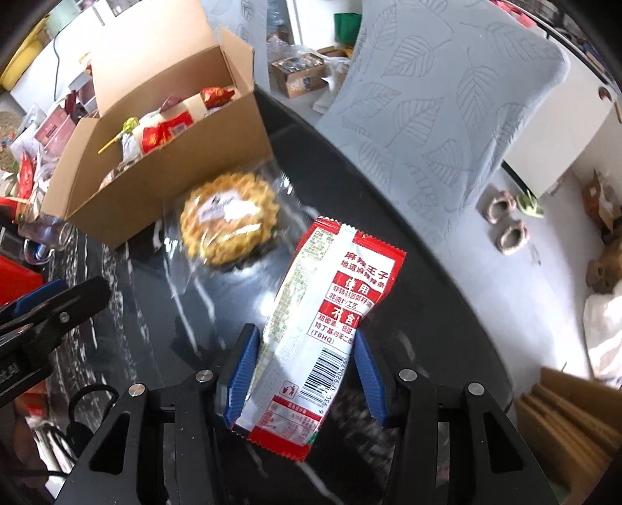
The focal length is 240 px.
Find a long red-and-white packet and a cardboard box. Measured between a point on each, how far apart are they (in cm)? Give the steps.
Long red-and-white packet: at (342, 270), depth ≈ 12.7 cm
Cardboard box: at (232, 137), depth ≈ 18.4 cm
Gap in the image plane ≈ 14.4 cm
Depth gap = 18.4 − 12.7 = 5.7 cm
Total distance = √(gap in the image plane² + depth gap²) = √(14.4² + 5.7²) = 15.5 cm
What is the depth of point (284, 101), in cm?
134.4
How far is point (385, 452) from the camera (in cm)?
13.6
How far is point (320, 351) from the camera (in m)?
0.112
